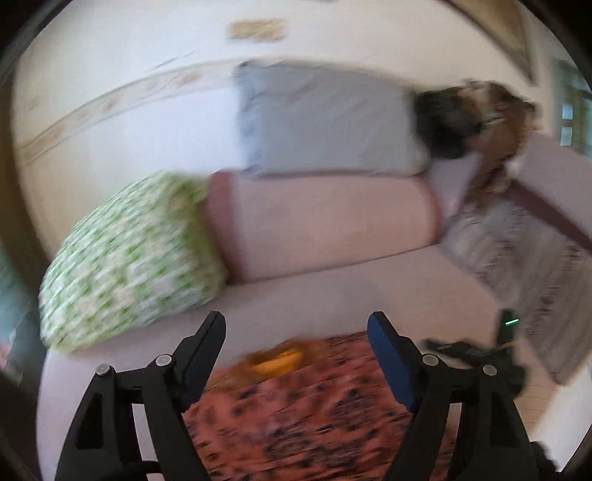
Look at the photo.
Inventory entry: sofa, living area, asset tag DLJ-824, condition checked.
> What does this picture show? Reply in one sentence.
It shows a black gripper in front of a pale sofa with cushions and a reddish patterned cloth on it.
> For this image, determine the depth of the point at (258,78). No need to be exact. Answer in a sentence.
Along the camera's viewing axis, the point at (258,78) is 54 centimeters out.
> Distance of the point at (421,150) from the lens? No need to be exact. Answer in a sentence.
Seen from the camera, the point at (421,150) lies at a depth of 76 centimeters.
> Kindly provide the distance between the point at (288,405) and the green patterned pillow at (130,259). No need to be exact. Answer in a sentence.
Between the point at (288,405) and the green patterned pillow at (130,259), the distance is 43 centimeters.
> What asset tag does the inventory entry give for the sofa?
The sofa's asset tag is DLJ-824.
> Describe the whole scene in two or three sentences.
A light-coloured sofa stands against a pale wall, with a green and white patterned pillow on its left and a grey cushion resting along the top of its back. A reddish patterned cloth lies on the seat with something yellow-orange on it. Black gripper fingers reach in from the bottom of the view.
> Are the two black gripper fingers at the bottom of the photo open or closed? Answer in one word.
Open
